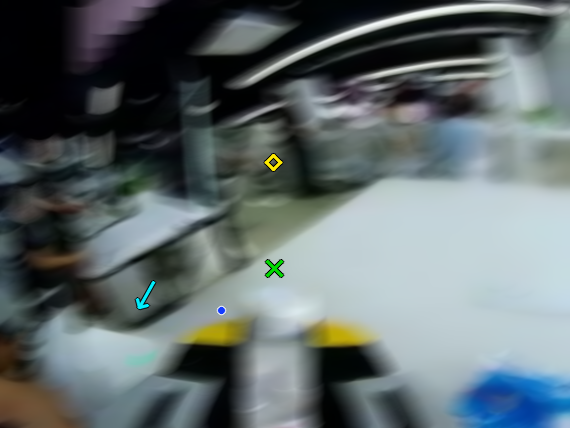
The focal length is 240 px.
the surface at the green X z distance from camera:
48.2 cm.
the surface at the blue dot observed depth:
37.9 cm.
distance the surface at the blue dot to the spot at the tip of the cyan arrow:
153.4 cm.
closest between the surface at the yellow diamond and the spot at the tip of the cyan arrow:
The spot at the tip of the cyan arrow.
